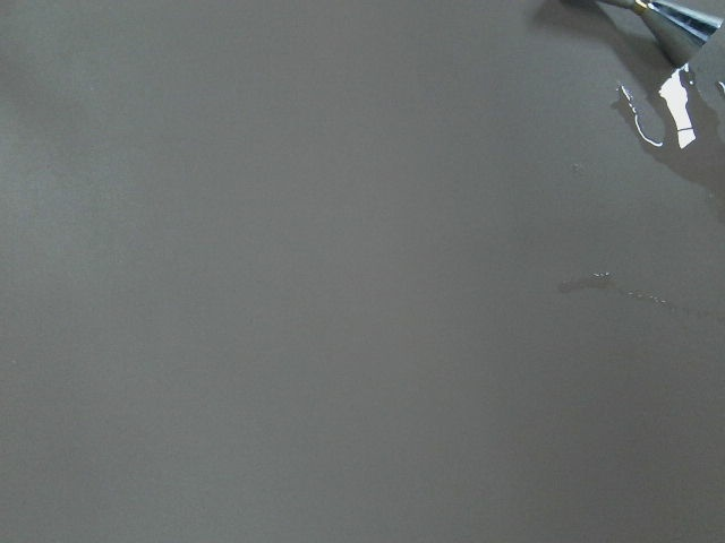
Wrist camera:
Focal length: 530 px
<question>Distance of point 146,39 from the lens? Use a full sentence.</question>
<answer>Relative to the camera, point 146,39 sits at a depth of 42.2 cm.</answer>
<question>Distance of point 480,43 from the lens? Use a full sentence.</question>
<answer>Relative to the camera, point 480,43 sits at a depth of 41.3 cm.</answer>
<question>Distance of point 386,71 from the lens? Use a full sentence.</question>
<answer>Relative to the camera, point 386,71 sits at a depth of 41.1 cm.</answer>
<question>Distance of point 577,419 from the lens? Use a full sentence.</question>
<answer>Relative to the camera, point 577,419 sits at a depth of 36.2 cm.</answer>
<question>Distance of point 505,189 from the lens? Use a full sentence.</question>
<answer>Relative to the camera, point 505,189 sits at a depth of 39.2 cm.</answer>
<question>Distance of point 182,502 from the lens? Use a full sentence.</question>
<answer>Relative to the camera, point 182,502 sits at a depth of 36.0 cm.</answer>
